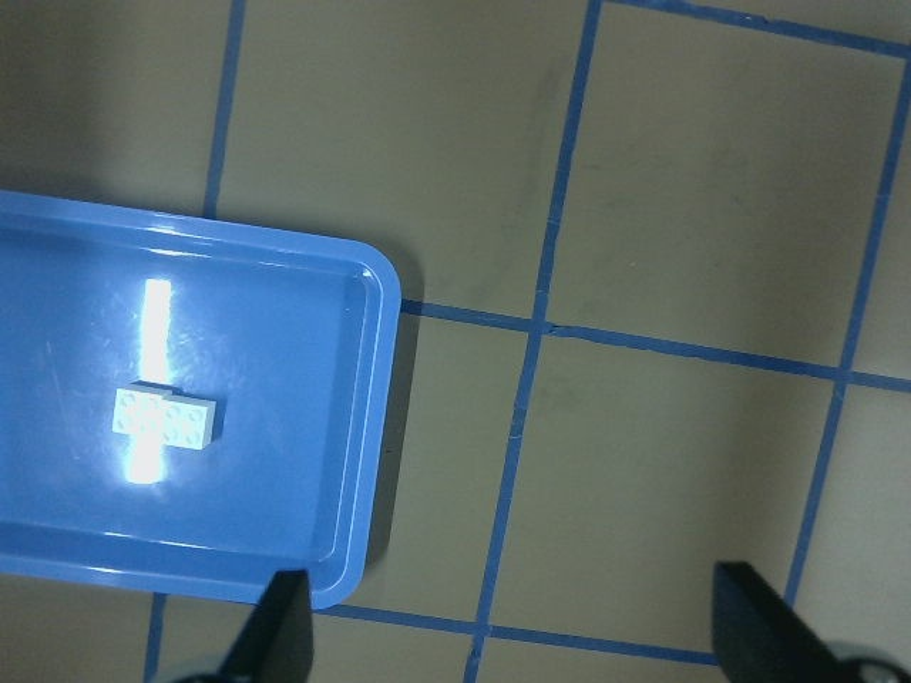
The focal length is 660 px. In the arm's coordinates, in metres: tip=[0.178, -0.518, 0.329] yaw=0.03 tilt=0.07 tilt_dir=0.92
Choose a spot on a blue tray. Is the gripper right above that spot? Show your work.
Blue tray: at (266, 323)
Where the gripper would land: (458, 400)
Offset right in the picture ≈ -0.137 m
Offset up in the picture ≈ 0.060 m
Picture right, in the arm's axes = (cos(yaw), sin(yaw)) = (cos(0.03), sin(0.03)) = (1.000, 0.030)
Picture up, in the arm's axes = (-sin(yaw), cos(yaw)) = (-0.030, 1.000)
Move = offset right · picture right + offset up · picture up = -0.137 · (1.000, 0.030) + 0.060 · (-0.030, 1.000) = (-0.139, 0.056) m
New position = tip + move = (0.178, -0.518) + (-0.139, 0.056) = (0.039, -0.462) m
Length of the move = √((-0.139)² + 0.056²) = 0.150 m
Lined up (within 0.02 m)? 0.150 ≥ 0.02, so no
